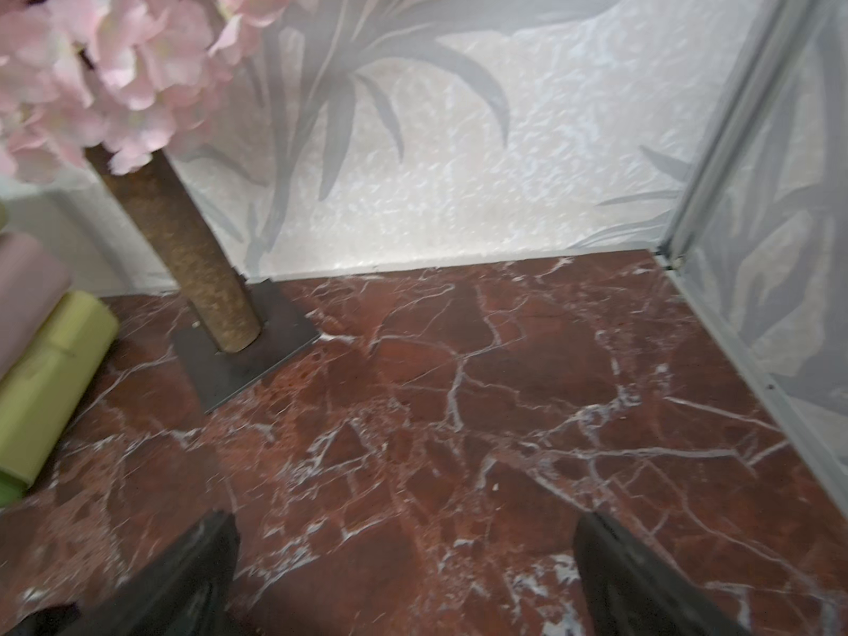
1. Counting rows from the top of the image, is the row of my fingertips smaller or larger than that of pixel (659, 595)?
smaller
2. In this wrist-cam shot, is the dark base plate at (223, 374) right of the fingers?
no
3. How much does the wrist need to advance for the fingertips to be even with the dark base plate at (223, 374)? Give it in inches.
10.7
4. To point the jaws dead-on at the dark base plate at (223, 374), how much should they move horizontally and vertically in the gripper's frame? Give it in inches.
left 8.2, down 5.6
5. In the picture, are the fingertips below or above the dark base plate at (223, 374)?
below
